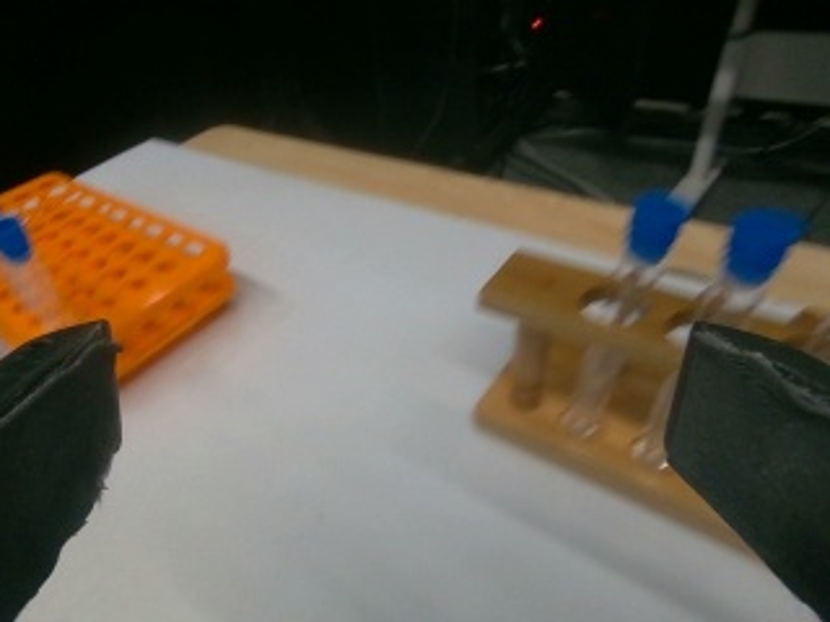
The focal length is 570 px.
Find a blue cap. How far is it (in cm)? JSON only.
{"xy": [769, 226], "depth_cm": 16.3}
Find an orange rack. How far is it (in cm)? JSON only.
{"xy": [133, 268], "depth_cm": 34.6}
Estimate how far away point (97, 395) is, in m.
0.078
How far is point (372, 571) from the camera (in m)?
0.228
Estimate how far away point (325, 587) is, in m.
0.226
